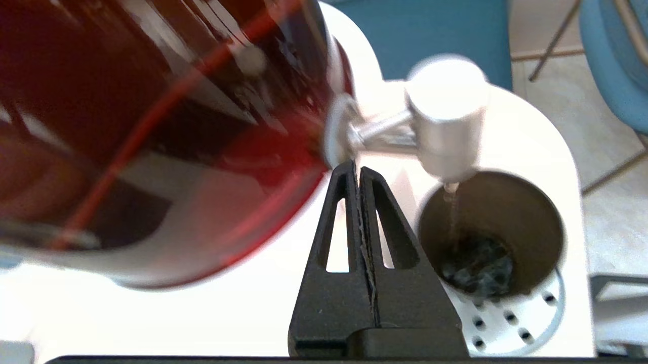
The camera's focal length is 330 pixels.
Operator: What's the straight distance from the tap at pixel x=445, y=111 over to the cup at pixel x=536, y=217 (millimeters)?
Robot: Approx. 140mm
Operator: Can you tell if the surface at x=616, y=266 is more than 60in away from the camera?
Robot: Nope
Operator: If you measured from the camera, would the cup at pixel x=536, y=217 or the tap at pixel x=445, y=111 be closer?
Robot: The tap
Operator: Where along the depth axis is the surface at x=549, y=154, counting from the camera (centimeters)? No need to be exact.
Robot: Approx. 35cm
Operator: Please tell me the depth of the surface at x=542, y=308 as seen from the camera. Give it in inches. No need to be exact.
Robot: Approx. 10in
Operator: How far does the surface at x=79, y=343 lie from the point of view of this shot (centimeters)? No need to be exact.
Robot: Approx. 45cm
